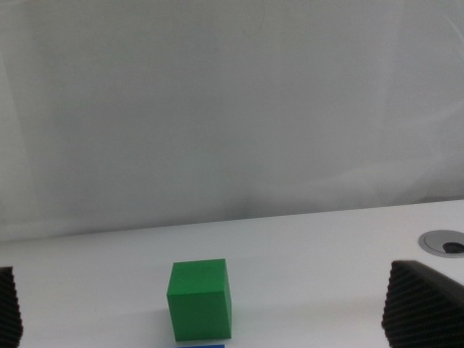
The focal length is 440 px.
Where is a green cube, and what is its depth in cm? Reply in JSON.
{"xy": [199, 294], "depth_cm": 37.1}
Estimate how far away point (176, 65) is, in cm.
53.9
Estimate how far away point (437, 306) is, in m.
0.096
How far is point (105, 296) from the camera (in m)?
0.483
